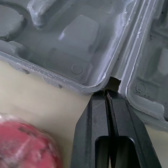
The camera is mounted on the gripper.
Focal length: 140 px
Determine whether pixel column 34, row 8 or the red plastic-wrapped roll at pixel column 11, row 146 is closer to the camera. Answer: The red plastic-wrapped roll at pixel column 11, row 146
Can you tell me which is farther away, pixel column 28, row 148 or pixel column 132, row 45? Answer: Pixel column 132, row 45
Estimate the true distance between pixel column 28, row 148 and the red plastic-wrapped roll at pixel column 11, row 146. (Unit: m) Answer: ~0.009 m
